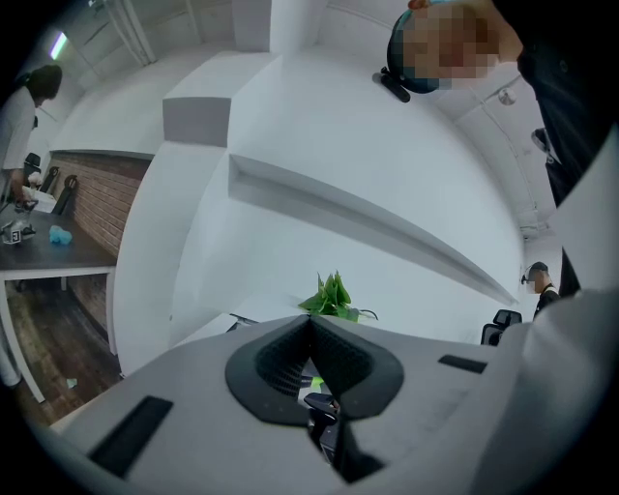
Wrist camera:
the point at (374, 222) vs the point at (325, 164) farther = point at (374, 222)
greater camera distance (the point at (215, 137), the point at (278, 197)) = point at (278, 197)
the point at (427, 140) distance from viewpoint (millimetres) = 708
